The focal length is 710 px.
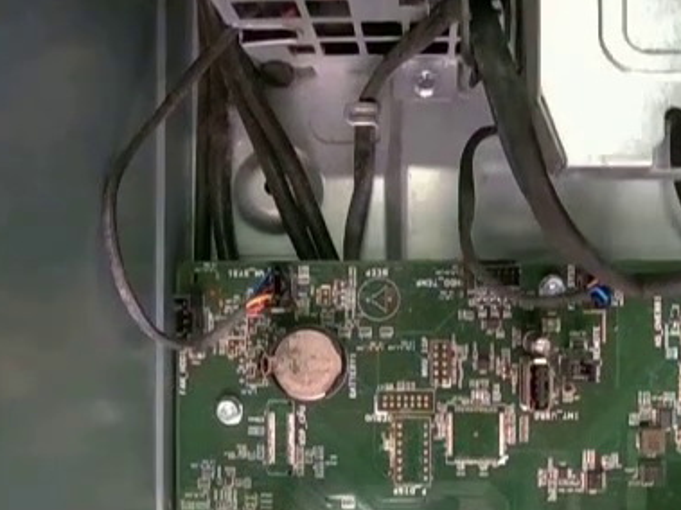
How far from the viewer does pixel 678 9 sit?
0.409 ft

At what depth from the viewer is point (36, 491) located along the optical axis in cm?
14.5

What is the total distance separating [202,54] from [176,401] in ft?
0.33

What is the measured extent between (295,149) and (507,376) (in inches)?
3.84

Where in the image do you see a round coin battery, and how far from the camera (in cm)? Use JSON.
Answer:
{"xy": [309, 363], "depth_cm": 20.3}

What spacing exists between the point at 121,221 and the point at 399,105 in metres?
0.09

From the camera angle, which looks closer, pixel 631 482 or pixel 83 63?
pixel 83 63

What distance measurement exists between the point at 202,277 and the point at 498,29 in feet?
0.38

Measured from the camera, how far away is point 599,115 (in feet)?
0.41

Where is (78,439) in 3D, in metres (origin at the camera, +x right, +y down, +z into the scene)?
(-0.059, 0.042, 0.162)

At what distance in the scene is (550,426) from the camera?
19.8 cm

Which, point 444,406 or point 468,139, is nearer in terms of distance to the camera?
point 444,406

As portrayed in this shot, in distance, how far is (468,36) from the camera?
149 millimetres

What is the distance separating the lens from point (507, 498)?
0.649 feet

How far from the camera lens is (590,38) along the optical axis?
0.414 feet

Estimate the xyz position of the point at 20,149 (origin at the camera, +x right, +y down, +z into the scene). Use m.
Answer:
(-0.061, -0.020, 0.146)

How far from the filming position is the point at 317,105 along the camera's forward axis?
9.26 inches
